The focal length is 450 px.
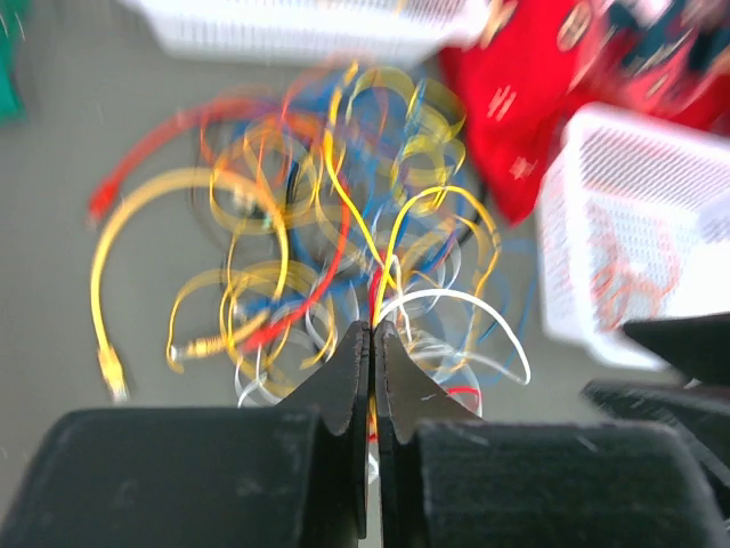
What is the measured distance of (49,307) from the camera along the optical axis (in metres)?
0.349

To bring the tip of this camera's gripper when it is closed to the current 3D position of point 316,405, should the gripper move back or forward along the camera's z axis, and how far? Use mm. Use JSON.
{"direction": "back", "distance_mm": 69}

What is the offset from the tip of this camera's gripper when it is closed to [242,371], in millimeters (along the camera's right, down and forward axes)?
(-113, 65, 237)

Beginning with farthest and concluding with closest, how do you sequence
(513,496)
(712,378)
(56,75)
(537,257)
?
(537,257) > (56,75) > (712,378) > (513,496)

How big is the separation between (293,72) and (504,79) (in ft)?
0.742

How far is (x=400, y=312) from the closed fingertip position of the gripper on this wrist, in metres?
0.303

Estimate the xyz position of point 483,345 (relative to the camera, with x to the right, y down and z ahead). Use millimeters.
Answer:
(120, 76, 478)

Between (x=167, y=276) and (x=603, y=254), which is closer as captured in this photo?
(x=167, y=276)

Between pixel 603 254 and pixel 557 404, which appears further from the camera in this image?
pixel 603 254

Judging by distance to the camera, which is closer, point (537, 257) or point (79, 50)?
point (79, 50)

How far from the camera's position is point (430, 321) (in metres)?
0.462

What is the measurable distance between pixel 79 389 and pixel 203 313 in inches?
4.27

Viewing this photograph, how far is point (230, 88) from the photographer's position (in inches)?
17.37

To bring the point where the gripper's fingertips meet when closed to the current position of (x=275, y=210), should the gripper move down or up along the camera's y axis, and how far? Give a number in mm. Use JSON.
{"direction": "up", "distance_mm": 80}

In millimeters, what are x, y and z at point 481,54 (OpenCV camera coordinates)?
(119, -237, 475)

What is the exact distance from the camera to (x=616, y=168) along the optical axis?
539mm

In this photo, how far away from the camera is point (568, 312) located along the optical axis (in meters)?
0.447

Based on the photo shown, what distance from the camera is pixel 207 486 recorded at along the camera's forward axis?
0.101 ft

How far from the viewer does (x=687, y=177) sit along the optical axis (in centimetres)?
56.0

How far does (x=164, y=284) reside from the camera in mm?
382

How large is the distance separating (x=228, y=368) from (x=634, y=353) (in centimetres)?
37.0

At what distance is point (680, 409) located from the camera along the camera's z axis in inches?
8.31

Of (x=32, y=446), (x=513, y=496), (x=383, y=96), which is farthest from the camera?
(x=383, y=96)

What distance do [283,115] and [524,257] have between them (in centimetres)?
31.1

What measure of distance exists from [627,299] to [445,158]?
292mm

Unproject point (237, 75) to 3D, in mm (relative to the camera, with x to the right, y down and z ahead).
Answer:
(-134, -200, 447)

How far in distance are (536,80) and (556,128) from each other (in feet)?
0.326
